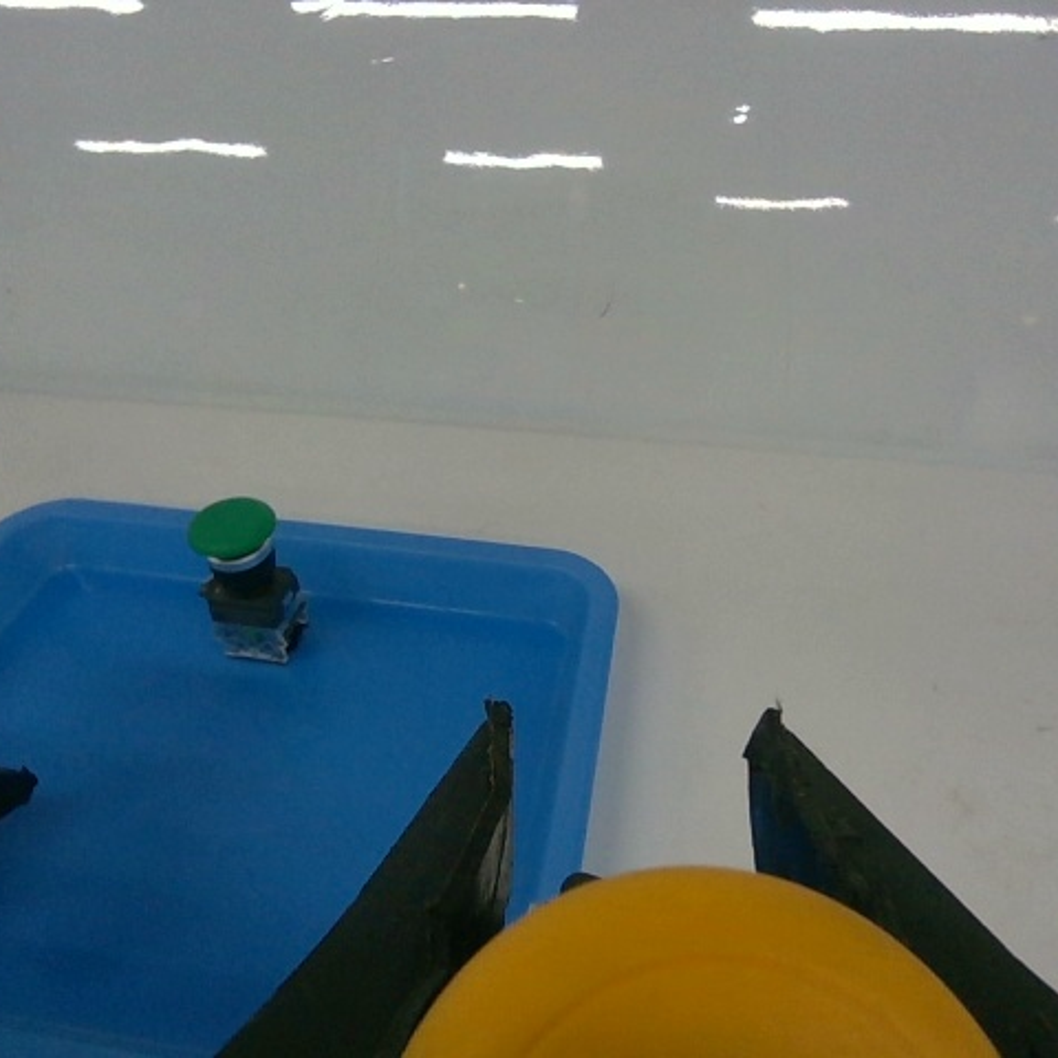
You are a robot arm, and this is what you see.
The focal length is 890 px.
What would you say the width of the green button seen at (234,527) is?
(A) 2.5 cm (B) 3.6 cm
(B) 3.6 cm
